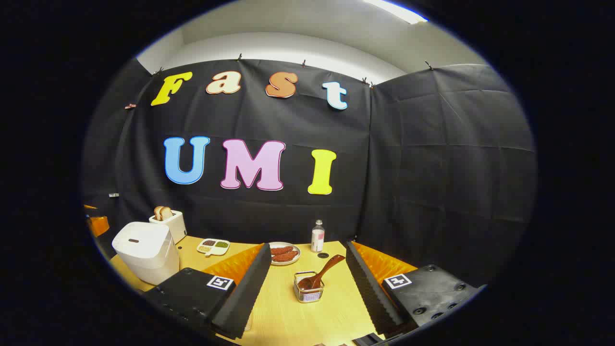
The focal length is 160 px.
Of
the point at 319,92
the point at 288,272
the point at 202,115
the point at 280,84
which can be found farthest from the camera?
the point at 319,92

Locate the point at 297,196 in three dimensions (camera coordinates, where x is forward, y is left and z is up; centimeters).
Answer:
(93.1, 6.6, -13.5)

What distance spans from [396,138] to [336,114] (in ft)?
1.574

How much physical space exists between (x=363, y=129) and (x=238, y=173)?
3.282 ft

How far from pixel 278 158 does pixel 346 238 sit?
0.814 m

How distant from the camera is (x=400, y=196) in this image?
2.695ft

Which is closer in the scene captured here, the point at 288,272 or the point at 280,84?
the point at 288,272

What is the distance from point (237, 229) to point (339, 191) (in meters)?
0.723

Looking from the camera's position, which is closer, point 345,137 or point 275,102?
point 275,102

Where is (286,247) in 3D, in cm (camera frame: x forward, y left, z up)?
(70.9, 11.2, -40.9)

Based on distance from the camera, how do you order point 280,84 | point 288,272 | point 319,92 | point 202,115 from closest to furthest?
point 288,272 → point 202,115 → point 280,84 → point 319,92

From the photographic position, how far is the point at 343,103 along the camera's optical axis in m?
1.073

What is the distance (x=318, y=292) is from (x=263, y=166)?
0.749m

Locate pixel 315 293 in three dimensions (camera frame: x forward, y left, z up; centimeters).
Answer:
(33.3, -2.0, -39.5)

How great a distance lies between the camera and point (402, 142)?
2.790 feet

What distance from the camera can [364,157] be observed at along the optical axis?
44.03 inches

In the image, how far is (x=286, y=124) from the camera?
2.962 ft

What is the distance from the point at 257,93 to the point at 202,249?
1068 millimetres

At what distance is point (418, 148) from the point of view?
73.6cm

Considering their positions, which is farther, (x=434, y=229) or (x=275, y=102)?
(x=275, y=102)

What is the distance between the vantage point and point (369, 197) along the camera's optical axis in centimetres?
105.5

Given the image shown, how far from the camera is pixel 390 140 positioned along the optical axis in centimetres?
94.3

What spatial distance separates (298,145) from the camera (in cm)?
93.2
